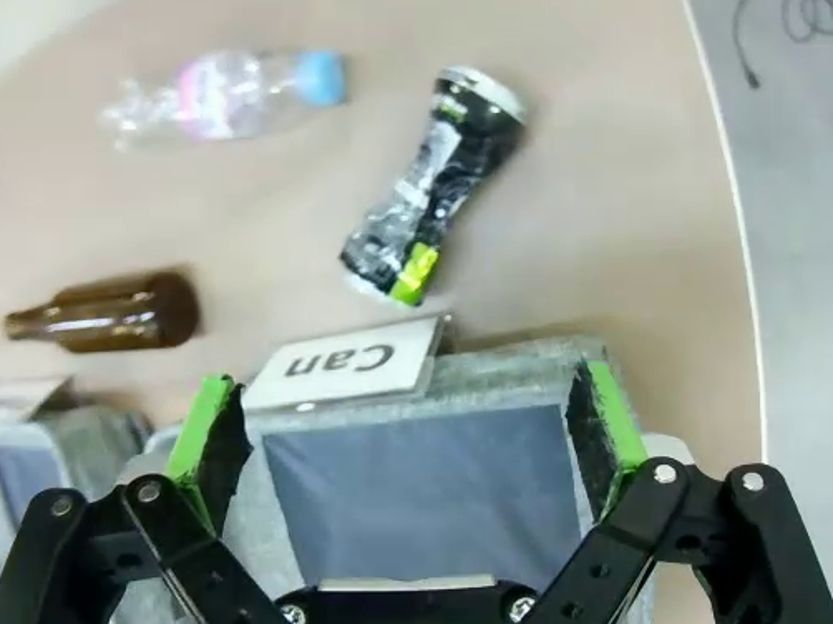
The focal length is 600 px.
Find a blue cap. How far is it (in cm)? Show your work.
Location: (319, 67)
Opposite edges: (319, 52), (319, 105)
Span in pixels = 105 - 52 = 53 px
Physical span ≈ 3.2 cm
Distance from the camera = focal length · physical span / span in pixels = 600 · 3.2 / 53 = 36.2 cm
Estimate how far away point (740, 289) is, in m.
0.309
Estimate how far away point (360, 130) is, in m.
0.374
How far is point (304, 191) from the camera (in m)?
0.387
